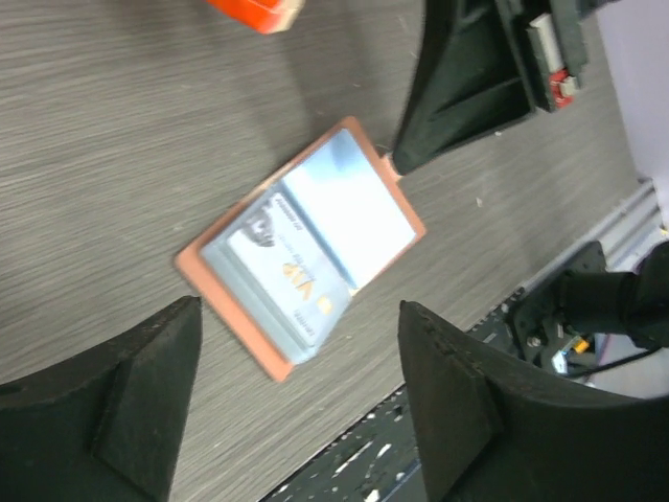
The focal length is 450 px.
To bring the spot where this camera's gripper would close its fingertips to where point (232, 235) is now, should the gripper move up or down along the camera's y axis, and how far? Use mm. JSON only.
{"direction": "up", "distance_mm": 27}

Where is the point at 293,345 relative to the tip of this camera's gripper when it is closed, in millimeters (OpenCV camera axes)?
(-14, 39, 126)

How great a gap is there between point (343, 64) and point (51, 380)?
0.317m

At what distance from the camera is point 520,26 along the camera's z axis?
0.216 m

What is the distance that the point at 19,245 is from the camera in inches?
8.23

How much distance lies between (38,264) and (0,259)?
0.62 inches

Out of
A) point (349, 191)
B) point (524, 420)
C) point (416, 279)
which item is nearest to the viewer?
point (524, 420)

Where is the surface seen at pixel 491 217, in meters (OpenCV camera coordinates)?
(0.148, -0.032, 0.438)

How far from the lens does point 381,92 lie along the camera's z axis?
1.193 ft

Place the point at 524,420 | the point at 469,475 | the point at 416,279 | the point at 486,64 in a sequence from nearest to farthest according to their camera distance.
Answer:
the point at 524,420, the point at 469,475, the point at 486,64, the point at 416,279

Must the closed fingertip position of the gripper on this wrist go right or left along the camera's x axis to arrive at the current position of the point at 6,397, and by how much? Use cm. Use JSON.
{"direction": "left", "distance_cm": 3.7}

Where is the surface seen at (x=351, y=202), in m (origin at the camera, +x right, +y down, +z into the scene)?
(0.011, -0.034, 0.316)

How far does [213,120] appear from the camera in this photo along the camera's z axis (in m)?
0.276

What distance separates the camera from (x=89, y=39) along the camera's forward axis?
0.772 ft

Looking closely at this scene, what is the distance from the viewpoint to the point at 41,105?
219 mm

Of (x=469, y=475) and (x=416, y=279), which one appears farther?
(x=416, y=279)

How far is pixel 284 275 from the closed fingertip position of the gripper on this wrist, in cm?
12.8

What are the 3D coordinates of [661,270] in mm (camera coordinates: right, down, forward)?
(279, 17, 402)

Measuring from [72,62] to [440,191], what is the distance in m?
0.289

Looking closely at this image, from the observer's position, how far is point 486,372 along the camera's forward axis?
0.085 meters

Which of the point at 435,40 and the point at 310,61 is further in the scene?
the point at 310,61

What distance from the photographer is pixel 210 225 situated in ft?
0.880

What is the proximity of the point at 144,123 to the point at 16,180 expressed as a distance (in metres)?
0.073

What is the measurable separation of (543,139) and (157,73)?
16.25 inches

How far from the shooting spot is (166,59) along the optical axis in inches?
10.25

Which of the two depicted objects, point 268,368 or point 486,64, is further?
point 268,368

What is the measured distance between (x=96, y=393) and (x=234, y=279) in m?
0.187
